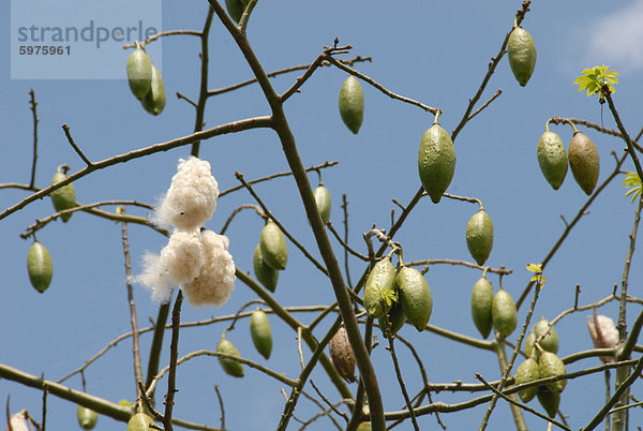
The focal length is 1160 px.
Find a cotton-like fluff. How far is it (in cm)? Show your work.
Position in the image: (212, 273)
Edges: (205, 305), (222, 235)
Size in pixels = sqrt((222 - 205)^2 + (305 - 235)^2) = 72 px
True size: about 11.6 cm
Distance from the camera = focal length * true size / size in pixels = 1160 * 11.6 / 72 = 186.9 cm
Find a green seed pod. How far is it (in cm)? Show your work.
Position in the image: (436, 161)
Edges: (435, 203), (437, 123)
Size in pixels = sqrt((437 - 435)^2 + (203 - 123)^2) = 80 px
True size: about 14.0 cm
Distance from the camera = focal length * true size / size in pixels = 1160 * 14.0 / 80 = 203.0 cm
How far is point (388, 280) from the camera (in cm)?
205.5
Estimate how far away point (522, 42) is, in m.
2.460
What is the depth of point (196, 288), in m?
1.869
